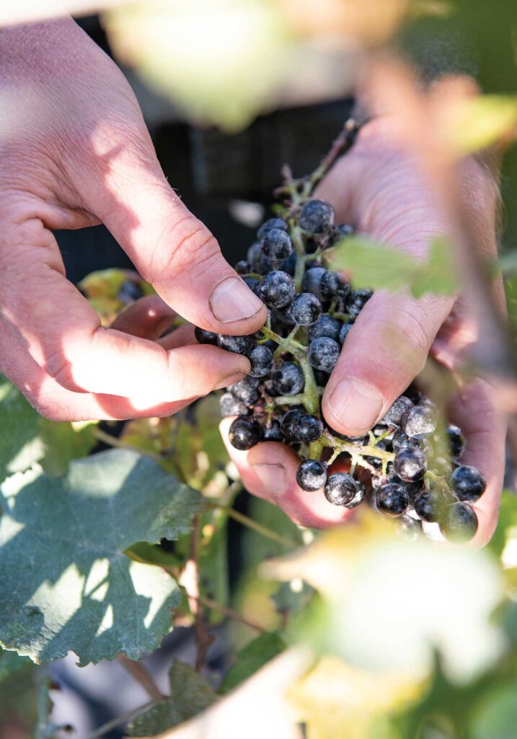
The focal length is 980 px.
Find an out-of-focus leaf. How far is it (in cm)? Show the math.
Location: (398, 599)
Opposite edges: (265, 563), (500, 630)
Span in the image = √((500 - 265)² + (630 - 563)²) = 244 px
Actual span ≈ 5.5 cm
Depth = focal length · actual span / span in the image = 980 · 5.5 / 244 = 22.1 cm
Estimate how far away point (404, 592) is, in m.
0.22
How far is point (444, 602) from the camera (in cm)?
21.7
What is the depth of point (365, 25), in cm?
16.0
